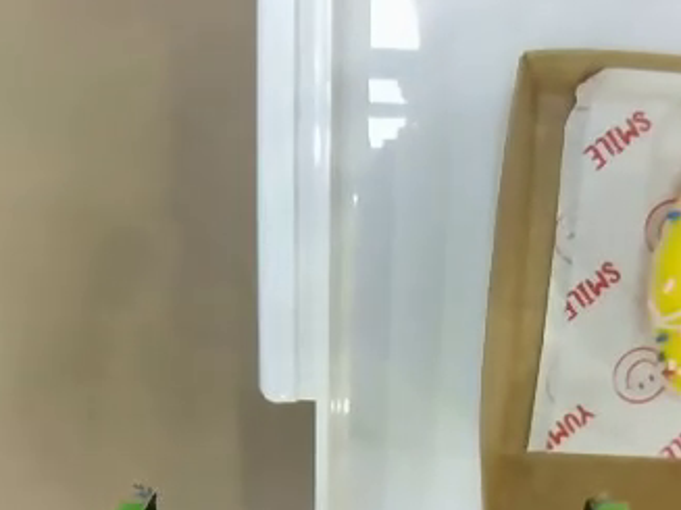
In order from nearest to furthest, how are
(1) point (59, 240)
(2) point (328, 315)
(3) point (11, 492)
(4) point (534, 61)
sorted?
1. (4) point (534, 61)
2. (2) point (328, 315)
3. (1) point (59, 240)
4. (3) point (11, 492)

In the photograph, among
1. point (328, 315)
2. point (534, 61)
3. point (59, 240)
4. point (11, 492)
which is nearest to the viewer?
point (534, 61)

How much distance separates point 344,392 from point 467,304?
0.045 m

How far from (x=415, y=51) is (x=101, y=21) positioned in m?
0.094

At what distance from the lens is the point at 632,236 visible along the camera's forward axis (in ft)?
0.668

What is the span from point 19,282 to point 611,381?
0.628 feet

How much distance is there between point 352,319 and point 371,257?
0.019 metres

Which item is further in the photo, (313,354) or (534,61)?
(313,354)

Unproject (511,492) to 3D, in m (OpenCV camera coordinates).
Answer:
(0.050, 0.068, 0.208)

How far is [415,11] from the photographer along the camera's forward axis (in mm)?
194

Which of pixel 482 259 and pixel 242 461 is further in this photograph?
pixel 242 461

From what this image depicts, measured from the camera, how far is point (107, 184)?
0.225 metres

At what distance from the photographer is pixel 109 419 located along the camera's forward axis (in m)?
0.245

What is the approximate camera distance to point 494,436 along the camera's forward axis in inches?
8.33

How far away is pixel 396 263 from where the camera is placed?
0.699ft

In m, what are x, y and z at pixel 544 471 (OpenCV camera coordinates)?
(0.062, 0.064, 0.215)

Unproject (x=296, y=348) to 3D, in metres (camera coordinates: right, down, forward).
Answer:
(-0.012, 0.025, 0.203)

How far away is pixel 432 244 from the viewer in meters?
0.211

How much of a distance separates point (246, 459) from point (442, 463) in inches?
2.54

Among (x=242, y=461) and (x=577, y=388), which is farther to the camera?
(x=242, y=461)

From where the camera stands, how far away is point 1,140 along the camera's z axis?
226 millimetres

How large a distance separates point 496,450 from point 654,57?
0.118 m

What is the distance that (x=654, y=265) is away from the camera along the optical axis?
0.188 meters
